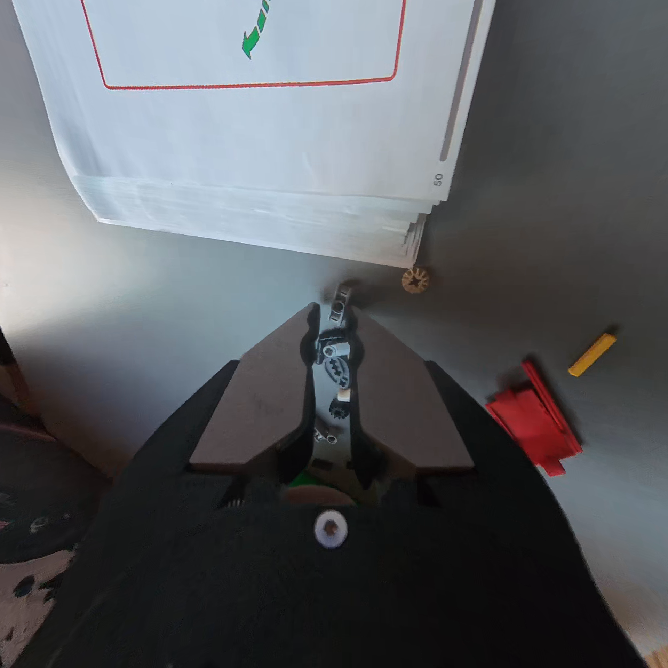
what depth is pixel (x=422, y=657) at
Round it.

Depth: 4 centimeters.

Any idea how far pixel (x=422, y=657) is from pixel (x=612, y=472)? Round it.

Around 19 centimeters, point to point.

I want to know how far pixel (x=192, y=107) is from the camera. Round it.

About 12 centimeters from the camera.

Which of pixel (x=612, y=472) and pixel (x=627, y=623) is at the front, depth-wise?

Should be pixel (x=612, y=472).

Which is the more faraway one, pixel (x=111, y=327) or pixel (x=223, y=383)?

Pixel (x=111, y=327) is farther.

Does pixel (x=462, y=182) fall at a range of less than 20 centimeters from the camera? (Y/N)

Y

